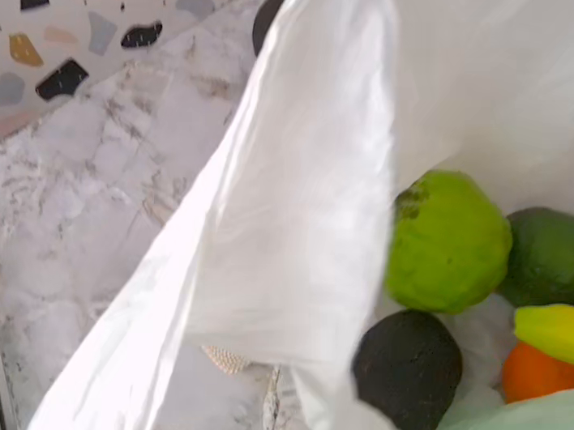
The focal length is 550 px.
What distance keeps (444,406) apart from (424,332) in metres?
0.040

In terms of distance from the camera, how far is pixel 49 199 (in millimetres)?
486

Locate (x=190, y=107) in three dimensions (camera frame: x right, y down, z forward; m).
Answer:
(-0.091, -0.090, 0.506)

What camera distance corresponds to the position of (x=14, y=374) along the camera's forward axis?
40.1 centimetres

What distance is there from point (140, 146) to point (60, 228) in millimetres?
99

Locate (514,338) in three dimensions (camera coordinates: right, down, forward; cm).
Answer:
(13.6, 7.2, 33.6)

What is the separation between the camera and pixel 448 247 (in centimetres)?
29.6

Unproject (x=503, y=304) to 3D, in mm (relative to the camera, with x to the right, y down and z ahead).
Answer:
(133, 54, 348)

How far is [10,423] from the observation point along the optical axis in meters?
0.380

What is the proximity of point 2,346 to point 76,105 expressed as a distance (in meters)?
0.235

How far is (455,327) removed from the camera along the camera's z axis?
0.345 meters

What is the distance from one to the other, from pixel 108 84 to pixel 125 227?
0.547ft

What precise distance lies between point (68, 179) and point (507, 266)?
0.375 m

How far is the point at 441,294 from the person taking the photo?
12.07 inches

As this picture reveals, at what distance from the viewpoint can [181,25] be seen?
626 millimetres

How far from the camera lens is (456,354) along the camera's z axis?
0.319 metres

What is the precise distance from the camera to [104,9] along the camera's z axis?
1.892 feet
